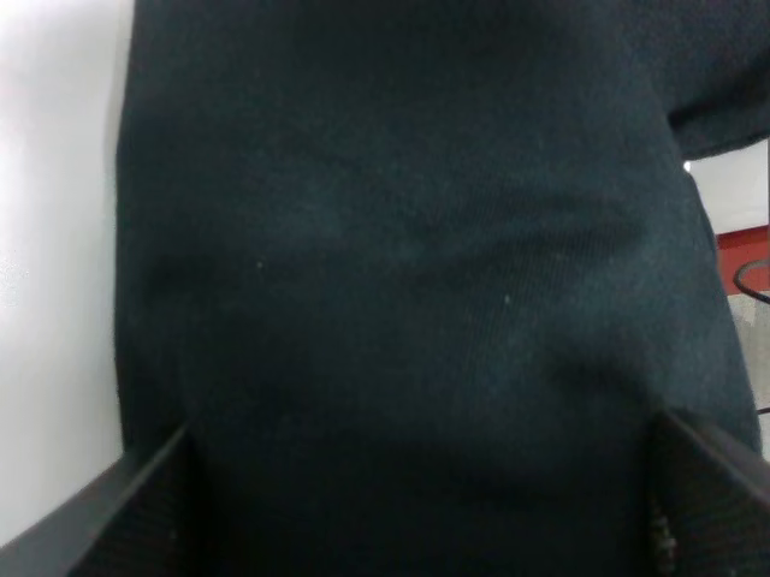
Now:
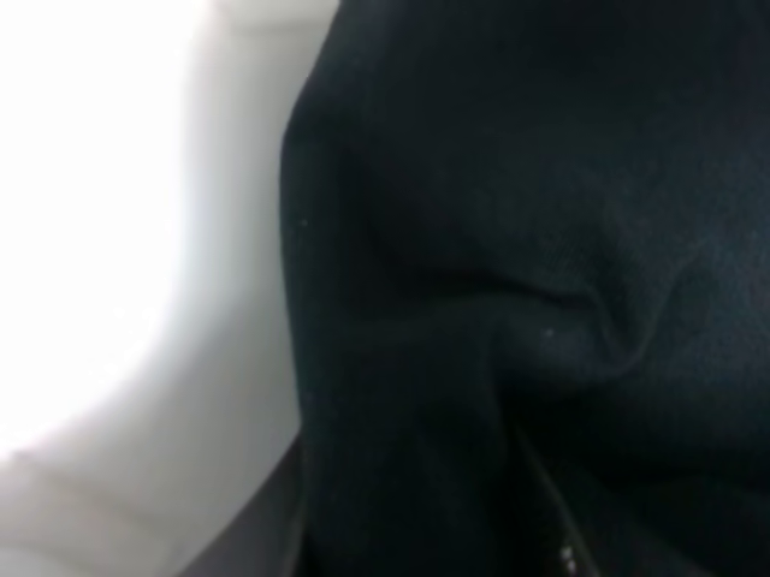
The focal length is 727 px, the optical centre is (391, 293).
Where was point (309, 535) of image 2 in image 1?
on the gripper
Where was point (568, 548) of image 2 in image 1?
on the gripper
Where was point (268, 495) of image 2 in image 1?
on the gripper
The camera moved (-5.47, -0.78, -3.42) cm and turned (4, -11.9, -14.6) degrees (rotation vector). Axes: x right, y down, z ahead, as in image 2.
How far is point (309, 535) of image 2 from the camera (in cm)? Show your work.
In image 1: it moves with the camera, so can't triangulate
Depth by eye ~ 8.9 cm
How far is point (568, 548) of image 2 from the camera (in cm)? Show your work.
In image 1: it moves with the camera, so can't triangulate
Depth by eye ~ 8.7 cm
